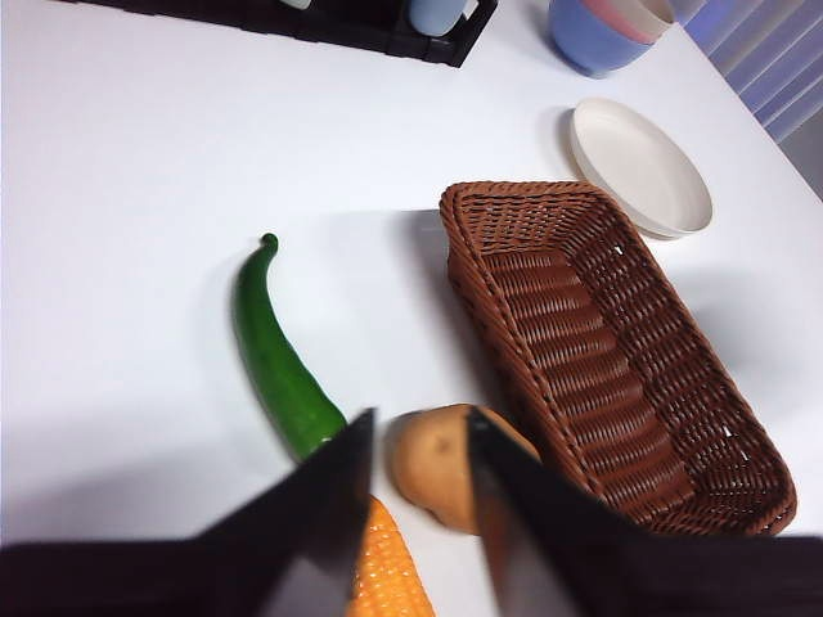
[INFO] fingertip-to-cucumber at pixel (284, 354) distance (inches): 8
[INFO] fingertip-to-potato at pixel (444, 469) distance (inches): 7
